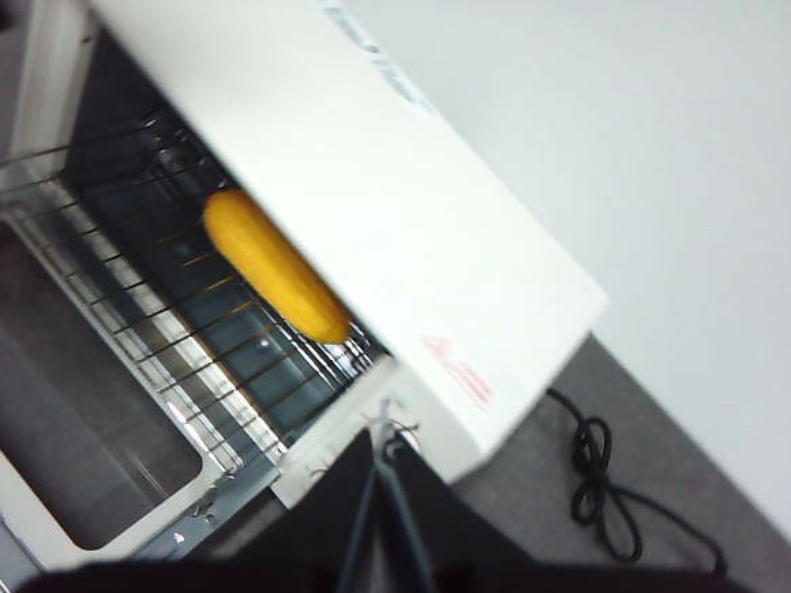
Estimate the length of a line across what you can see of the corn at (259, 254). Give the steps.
Actual size: about 13.3 cm
Endpoints: (209, 196), (338, 344)
Size in the image = sqrt((338 - 209)^2 + (344 - 196)^2) = 196 px
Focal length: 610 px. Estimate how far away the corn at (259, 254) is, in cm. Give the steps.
Depth = focal length * actual size / size in the image = 610 * 13.3 / 196 = 41.4 cm
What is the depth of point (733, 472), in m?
0.774
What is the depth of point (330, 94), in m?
0.392
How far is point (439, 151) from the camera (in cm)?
42.7
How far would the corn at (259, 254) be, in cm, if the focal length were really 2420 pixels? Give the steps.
Depth = focal length * actual size / size in the image = 2420 * 13.3 / 196 = 164.2 cm
